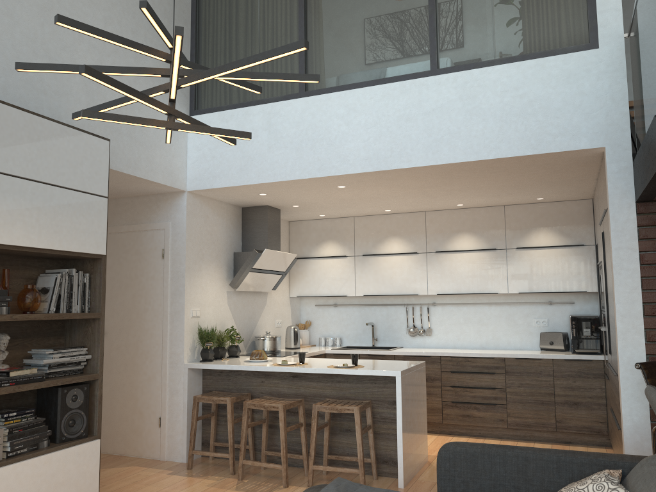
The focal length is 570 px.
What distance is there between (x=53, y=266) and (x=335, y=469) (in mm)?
2447

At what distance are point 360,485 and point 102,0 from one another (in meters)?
3.91

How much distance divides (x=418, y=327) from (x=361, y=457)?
2730 millimetres

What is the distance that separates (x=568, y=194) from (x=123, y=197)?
4.31 m

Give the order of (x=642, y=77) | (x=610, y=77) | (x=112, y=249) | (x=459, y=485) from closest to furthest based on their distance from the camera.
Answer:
(x=459, y=485) < (x=642, y=77) < (x=610, y=77) < (x=112, y=249)

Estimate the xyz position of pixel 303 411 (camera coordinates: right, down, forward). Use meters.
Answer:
(-0.20, 1.33, 4.55)

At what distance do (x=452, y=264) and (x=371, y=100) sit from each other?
241cm

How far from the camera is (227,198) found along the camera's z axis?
18.2 feet

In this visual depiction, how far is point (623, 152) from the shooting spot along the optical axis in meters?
3.82

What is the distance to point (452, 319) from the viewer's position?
6.52 metres

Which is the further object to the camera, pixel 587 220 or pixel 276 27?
pixel 587 220

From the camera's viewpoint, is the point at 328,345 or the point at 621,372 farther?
the point at 328,345

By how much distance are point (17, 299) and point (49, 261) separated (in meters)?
0.46

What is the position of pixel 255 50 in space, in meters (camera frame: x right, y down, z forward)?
(-0.65, -1.75, 5.10)

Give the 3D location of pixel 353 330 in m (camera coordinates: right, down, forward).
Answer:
(0.31, 1.04, 6.98)

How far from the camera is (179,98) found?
516 cm

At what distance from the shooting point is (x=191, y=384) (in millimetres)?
5049

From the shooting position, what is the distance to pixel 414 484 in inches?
168

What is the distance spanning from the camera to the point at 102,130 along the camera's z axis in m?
4.27

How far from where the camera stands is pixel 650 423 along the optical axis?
11.9 ft

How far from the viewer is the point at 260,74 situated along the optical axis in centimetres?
212

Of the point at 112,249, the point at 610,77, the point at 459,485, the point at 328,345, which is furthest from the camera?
the point at 328,345

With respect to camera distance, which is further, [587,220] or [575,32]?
[587,220]
